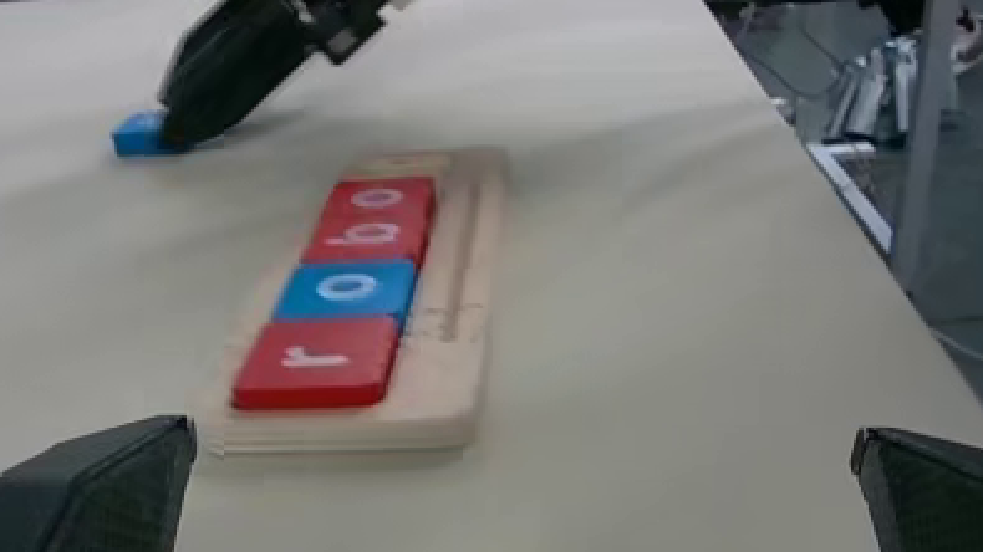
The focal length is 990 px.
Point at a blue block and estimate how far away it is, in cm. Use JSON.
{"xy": [322, 289], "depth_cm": 23.3}
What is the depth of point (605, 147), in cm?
32.6
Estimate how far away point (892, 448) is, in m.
0.096
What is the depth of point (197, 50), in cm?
35.0
